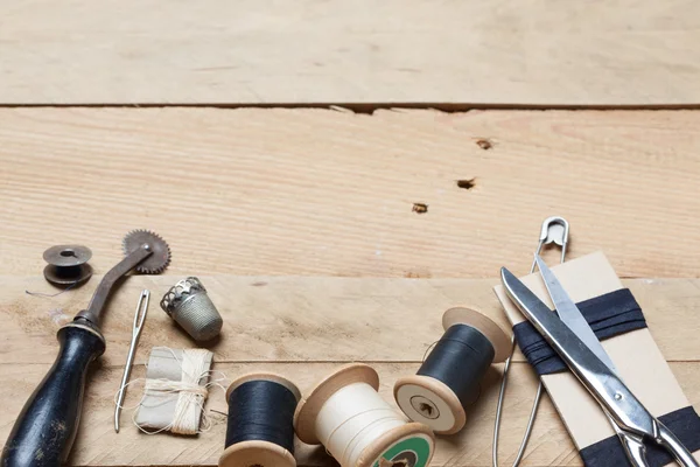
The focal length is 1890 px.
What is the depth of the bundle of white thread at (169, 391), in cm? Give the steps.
Edge pixels: (117, 392), (208, 392)
Real size ≈ 3.7 cm
Size in the image = 208 - 117 = 91 px
Distance = focal length · real size / size in the image = 1890 · 3.7 / 91 = 76.8 cm
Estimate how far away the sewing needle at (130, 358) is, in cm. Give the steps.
Edge pixels: (147, 290), (114, 430)
Real size ≈ 6.1 cm
Size in the image = √((147 - 114)² + (430 - 290)²) = 144 px
Distance = focal length · real size / size in the image = 1890 · 6.1 / 144 = 80.1 cm
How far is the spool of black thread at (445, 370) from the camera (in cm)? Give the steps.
Edge pixels: (486, 315), (416, 422)
Real size ≈ 5.2 cm
Size in the image = √((486 - 416)² + (422 - 315)²) = 128 px
Distance = focal length · real size / size in the image = 1890 · 5.2 / 128 = 76.8 cm
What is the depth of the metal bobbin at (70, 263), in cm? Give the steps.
Edge pixels: (43, 270), (92, 270)
Real size ≈ 2.1 cm
Size in the image = 92 - 43 = 49 px
Distance = focal length · real size / size in the image = 1890 · 2.1 / 49 = 81.0 cm
